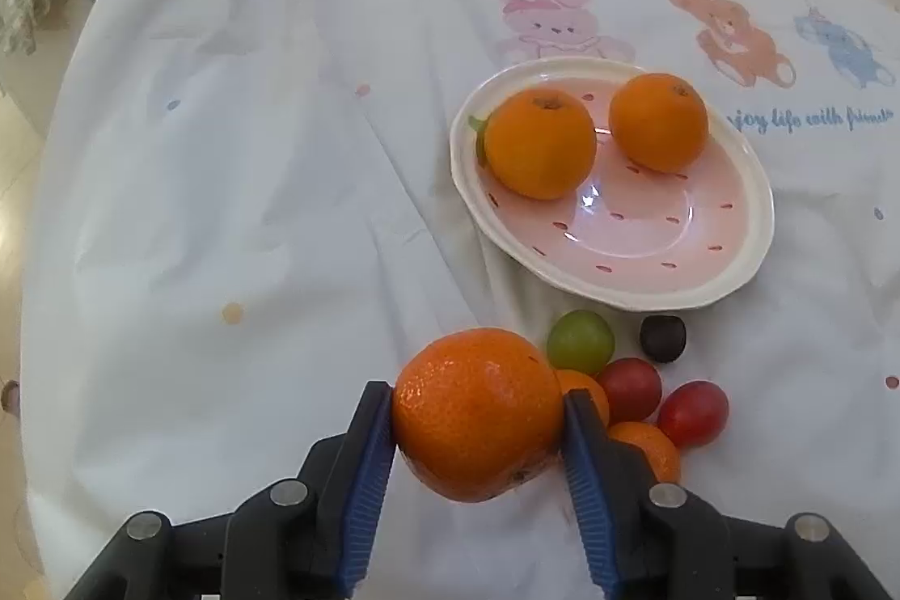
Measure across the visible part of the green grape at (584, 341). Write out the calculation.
True size ~ 3.2 cm
Edges: (548, 334), (615, 348)
Size in the image = sqrt((615 - 548)**2 + (348 - 334)**2) = 68 px
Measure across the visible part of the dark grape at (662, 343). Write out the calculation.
True size ~ 2.5 cm
Edges: (662, 314), (662, 365)
Size in the image = 365 - 314 = 51 px
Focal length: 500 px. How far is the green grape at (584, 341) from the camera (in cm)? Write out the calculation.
Depth = focal length * true size / size in the image = 500 * 3.2 / 68 = 23.5 cm
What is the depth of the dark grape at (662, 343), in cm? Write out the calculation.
Depth = focal length * true size / size in the image = 500 * 2.5 / 51 = 24.5 cm
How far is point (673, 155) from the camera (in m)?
0.28
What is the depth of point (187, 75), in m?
0.29
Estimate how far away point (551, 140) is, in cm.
24.6
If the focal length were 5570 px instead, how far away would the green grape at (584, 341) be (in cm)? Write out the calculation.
Depth = focal length * true size / size in the image = 5570 * 3.2 / 68 = 262.1 cm
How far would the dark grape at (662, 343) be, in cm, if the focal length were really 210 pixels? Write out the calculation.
Depth = focal length * true size / size in the image = 210 * 2.5 / 51 = 10.3 cm
